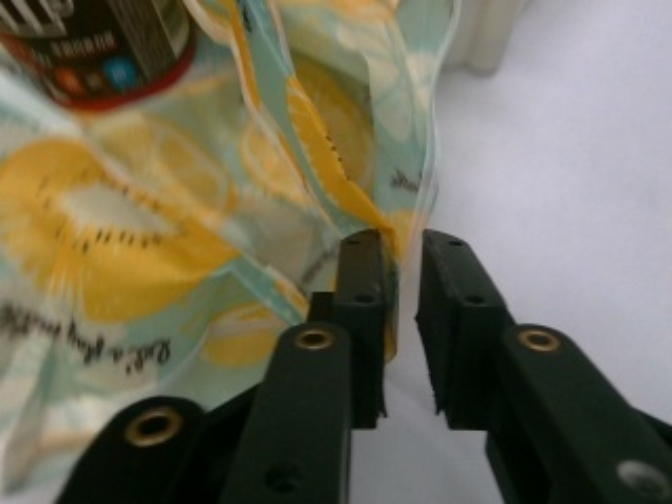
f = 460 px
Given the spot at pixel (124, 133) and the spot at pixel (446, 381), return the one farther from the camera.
The spot at pixel (124, 133)
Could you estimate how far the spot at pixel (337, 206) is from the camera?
11.8 centimeters
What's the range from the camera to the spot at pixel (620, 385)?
12.4 centimeters
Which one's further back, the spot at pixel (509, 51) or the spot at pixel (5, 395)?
The spot at pixel (509, 51)
